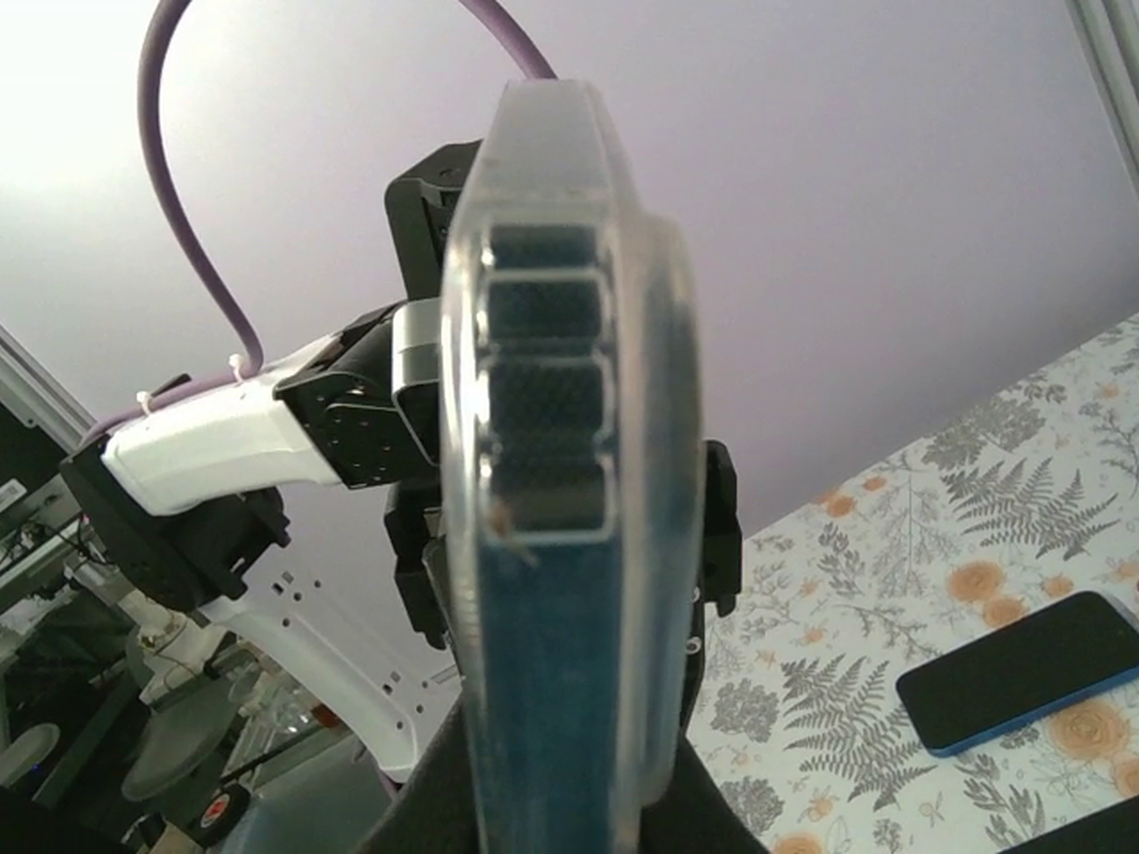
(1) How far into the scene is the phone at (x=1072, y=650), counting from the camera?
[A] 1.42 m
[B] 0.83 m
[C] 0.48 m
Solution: C
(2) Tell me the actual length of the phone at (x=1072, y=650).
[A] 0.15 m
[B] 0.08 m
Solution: A
